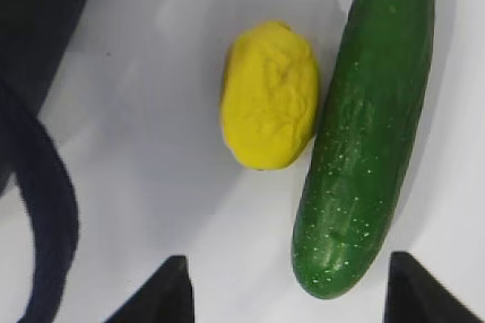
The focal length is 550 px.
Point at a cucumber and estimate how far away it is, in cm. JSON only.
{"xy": [373, 103], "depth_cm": 24.9}
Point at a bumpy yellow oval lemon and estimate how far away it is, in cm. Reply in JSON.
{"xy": [270, 92], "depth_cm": 25.2}
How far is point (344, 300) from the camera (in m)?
0.30
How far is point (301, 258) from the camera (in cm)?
26.6
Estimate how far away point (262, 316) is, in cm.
30.7
